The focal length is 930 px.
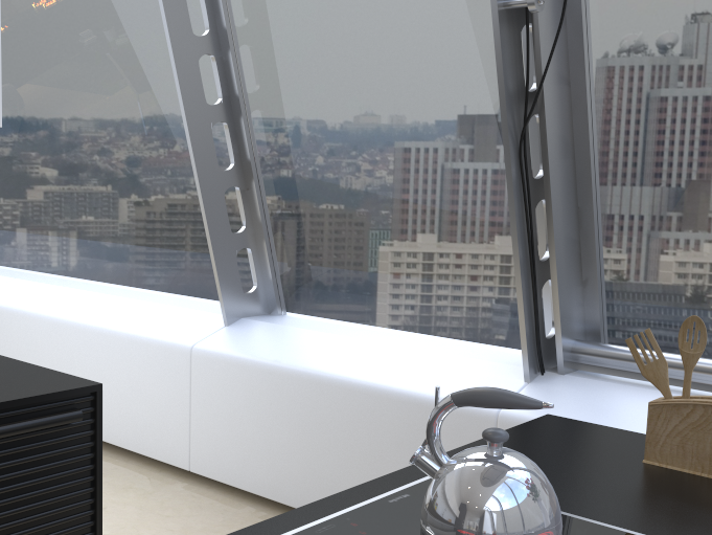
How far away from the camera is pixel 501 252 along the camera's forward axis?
3575 millimetres

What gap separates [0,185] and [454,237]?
329cm

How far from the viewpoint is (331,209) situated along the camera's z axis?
13.2 feet

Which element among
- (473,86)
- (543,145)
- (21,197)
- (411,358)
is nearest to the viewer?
(543,145)

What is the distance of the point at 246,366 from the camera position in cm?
389

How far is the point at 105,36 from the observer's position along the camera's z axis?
4.56 metres

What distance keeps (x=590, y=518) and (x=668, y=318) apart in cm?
184

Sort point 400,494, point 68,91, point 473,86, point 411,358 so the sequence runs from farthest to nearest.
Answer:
point 68,91 > point 411,358 > point 473,86 > point 400,494

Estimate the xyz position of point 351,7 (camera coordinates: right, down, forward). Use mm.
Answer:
(-19, -999, 3610)

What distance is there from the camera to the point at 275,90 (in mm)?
3992

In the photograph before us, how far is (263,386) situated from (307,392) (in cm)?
24

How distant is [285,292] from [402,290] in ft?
2.26

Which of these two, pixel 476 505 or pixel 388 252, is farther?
pixel 388 252

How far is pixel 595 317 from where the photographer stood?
340 centimetres

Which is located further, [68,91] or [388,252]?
[68,91]

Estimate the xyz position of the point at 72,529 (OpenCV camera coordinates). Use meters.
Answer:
(-0.73, 0.68, 2.34)

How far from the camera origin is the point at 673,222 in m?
3.13

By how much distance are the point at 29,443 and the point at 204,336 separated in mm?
1962

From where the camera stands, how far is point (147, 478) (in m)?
4.19

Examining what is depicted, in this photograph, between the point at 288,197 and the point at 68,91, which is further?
the point at 68,91

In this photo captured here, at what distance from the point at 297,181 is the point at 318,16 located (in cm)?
73

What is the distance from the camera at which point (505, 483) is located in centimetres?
141

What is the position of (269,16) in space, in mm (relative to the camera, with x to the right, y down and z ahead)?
(-363, -1045, 3876)
